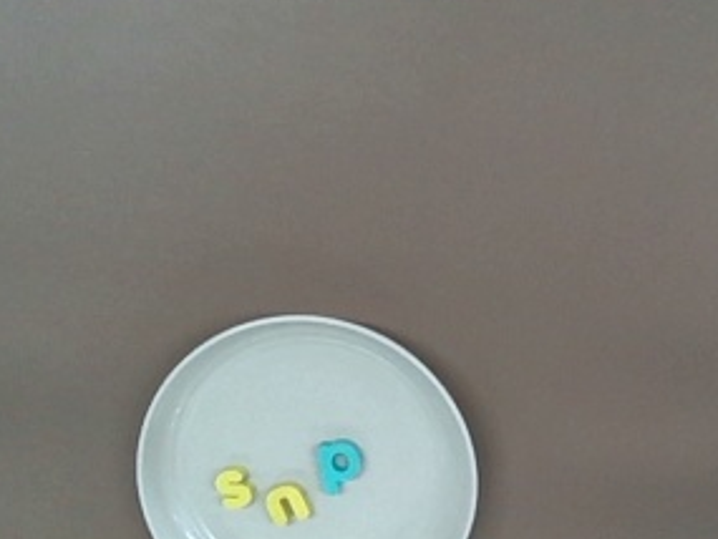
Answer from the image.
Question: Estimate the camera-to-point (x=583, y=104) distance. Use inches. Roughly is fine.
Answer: around 21 in

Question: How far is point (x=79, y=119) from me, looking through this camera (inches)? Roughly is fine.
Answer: around 23 in

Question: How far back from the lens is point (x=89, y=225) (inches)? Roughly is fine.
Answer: around 23 in

